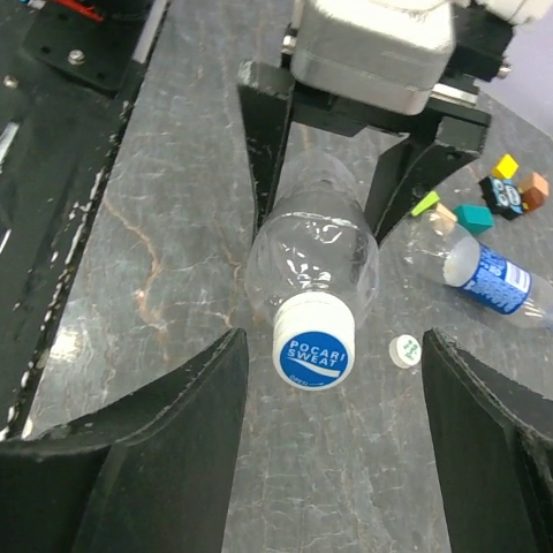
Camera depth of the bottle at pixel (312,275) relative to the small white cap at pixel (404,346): closer.
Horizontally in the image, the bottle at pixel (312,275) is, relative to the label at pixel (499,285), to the left.
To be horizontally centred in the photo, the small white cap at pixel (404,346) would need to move left.
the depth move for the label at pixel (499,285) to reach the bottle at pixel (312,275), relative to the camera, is closer
